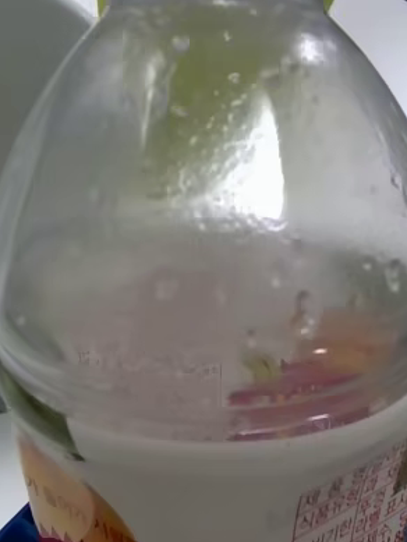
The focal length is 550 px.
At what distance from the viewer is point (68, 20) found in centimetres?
31.2

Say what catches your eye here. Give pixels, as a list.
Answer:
- plastic bottle [229, 319]

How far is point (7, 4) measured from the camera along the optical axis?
32.4cm

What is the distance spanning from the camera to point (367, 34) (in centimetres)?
79.4

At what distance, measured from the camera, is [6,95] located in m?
0.369

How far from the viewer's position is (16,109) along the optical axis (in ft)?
1.234
